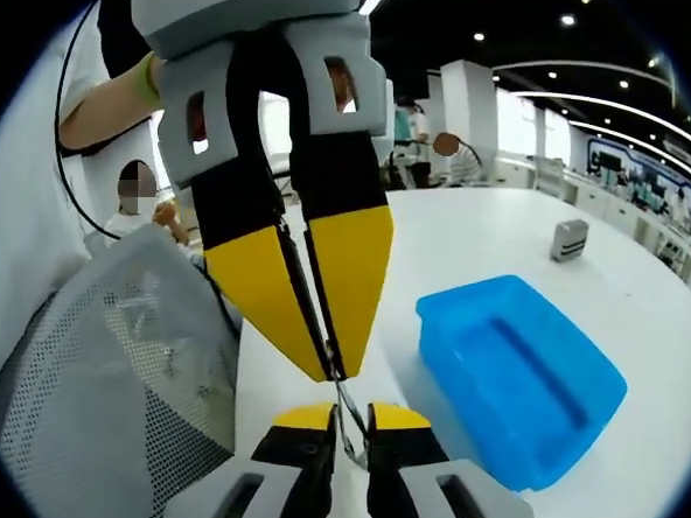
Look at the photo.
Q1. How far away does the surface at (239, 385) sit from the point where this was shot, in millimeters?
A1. 180

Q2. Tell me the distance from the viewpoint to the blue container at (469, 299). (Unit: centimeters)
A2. 19.9

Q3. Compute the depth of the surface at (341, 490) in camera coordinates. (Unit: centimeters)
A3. 10.1

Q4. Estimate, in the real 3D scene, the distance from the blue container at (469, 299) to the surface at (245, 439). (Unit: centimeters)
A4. 21.9

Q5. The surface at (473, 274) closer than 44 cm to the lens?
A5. Yes

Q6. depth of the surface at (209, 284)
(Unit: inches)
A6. 9.9

